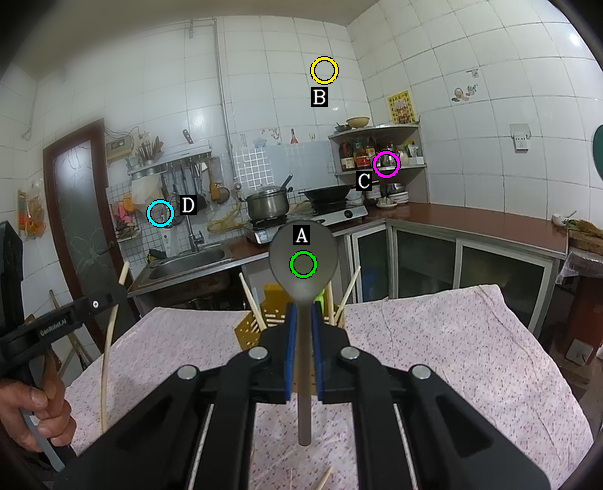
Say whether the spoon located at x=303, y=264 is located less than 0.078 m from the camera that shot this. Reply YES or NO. NO
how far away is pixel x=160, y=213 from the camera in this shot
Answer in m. 1.4 m
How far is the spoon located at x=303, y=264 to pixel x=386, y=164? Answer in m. 1.7 m
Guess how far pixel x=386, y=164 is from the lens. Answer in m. 1.6 m
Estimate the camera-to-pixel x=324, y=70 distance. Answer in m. 1.6 m
